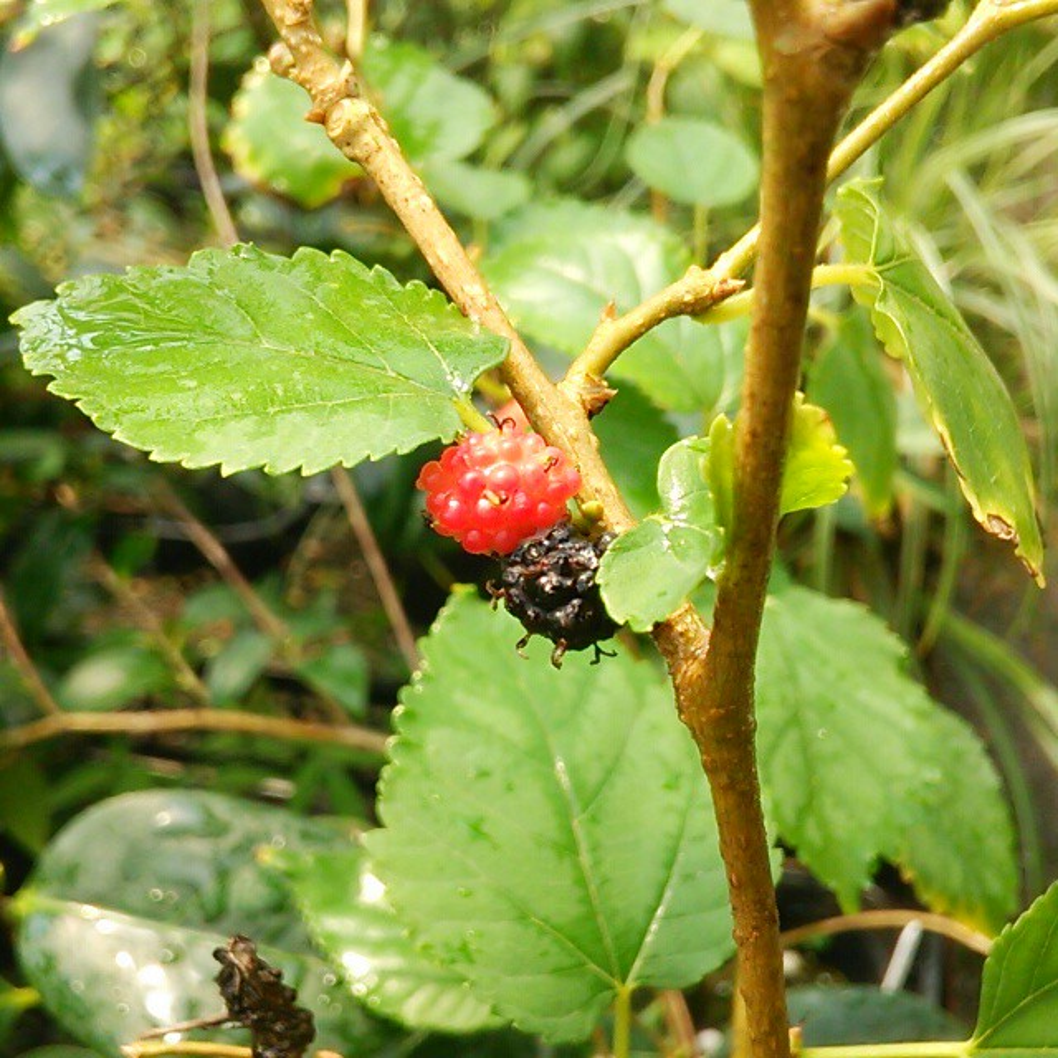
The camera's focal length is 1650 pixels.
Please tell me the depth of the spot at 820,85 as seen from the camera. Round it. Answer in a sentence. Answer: It's about 10cm away.
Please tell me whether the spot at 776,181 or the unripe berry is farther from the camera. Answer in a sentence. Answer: The more distant is the unripe berry.
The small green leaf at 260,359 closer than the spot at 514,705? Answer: Yep.
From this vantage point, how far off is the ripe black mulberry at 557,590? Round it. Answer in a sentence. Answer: I'd say 13cm.
